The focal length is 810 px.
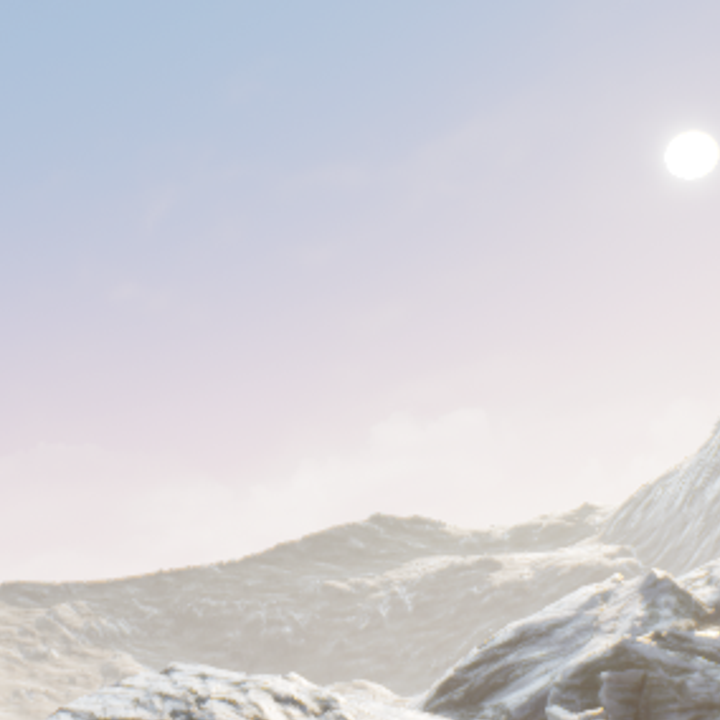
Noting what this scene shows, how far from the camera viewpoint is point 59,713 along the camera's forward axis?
73.2ft

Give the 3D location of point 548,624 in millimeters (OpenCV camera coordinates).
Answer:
(7492, 11203, 36426)

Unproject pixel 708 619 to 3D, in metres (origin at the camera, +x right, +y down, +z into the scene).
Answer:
(14.09, 10.90, 37.22)

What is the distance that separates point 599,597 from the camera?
37188 millimetres

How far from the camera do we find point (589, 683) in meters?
29.2

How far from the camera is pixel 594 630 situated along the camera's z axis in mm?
34181

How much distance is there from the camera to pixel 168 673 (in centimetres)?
2736

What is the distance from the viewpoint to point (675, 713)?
26604 mm

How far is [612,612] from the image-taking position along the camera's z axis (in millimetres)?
35021

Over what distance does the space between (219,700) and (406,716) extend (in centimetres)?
1010

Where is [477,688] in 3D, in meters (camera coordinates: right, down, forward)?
(4.54, 13.95, 36.28)

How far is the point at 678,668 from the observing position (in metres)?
27.3

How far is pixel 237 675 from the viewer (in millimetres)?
28597
